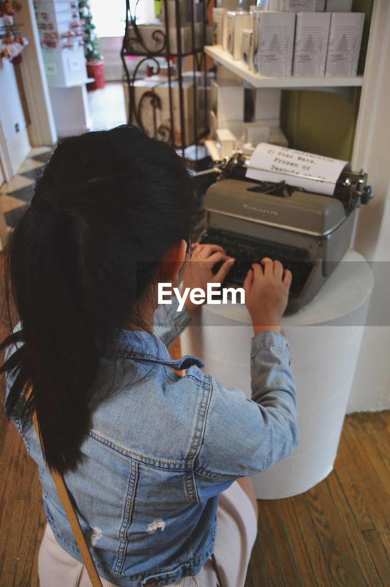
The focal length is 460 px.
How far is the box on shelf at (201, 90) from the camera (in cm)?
235.5
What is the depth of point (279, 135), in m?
1.598
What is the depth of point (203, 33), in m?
2.152
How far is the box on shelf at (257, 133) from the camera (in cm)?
158.7
